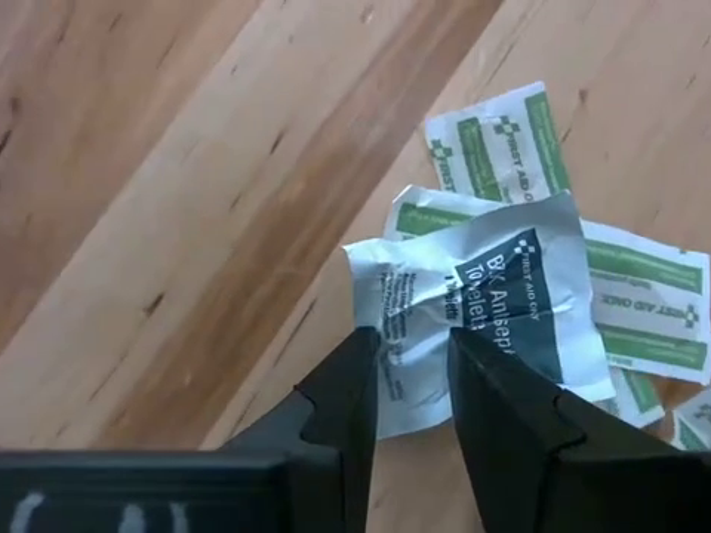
**Please estimate how far the spot at pixel (371,65) lies from the spot at pixel (295,193). [cm] Answer in JSON.**
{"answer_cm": 3.4}

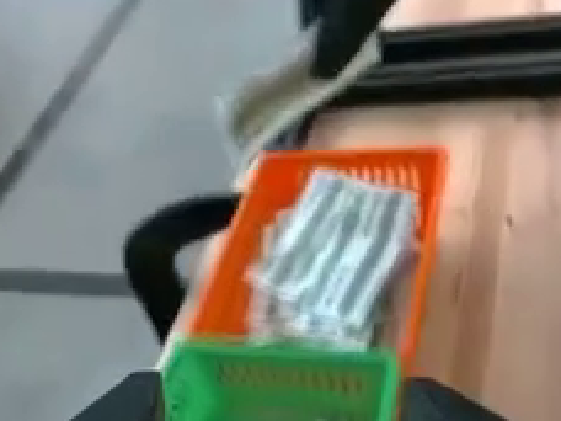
**Please estimate how far the spot at pixel (79,153) lies from the spot at pixel (254,259). [cm] Answer in JSON.**
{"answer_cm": 188.1}

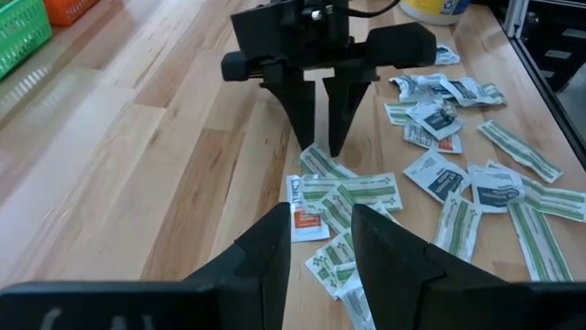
**Please estimate how far the spot at pixel (302,278) lies from the spot at pixel (136,255). [cm] Answer in JSON.**
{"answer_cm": 12.3}

